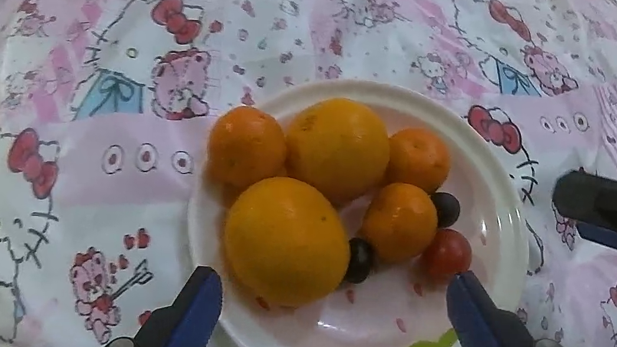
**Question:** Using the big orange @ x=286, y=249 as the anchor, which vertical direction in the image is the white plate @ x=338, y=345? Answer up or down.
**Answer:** down

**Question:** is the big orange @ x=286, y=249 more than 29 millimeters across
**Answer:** yes

